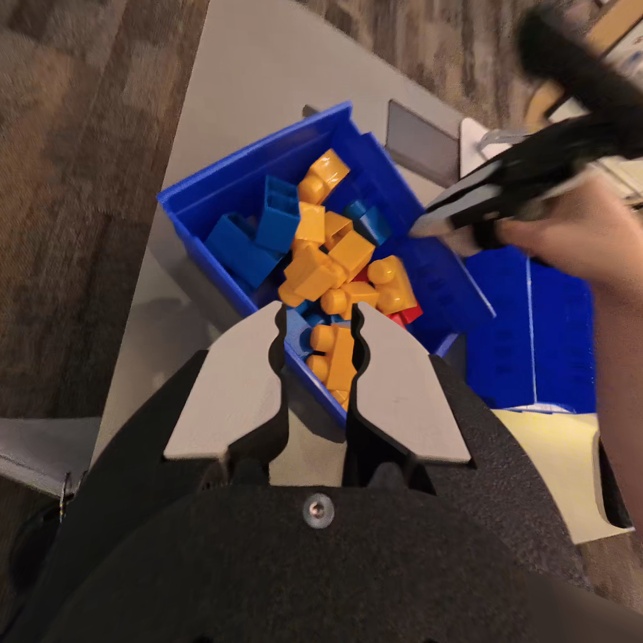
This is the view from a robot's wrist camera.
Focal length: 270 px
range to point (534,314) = 0.519 m
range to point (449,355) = 0.412 m
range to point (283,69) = 0.362 m
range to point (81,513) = 0.052 m
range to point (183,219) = 0.222 m
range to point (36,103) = 0.839 m
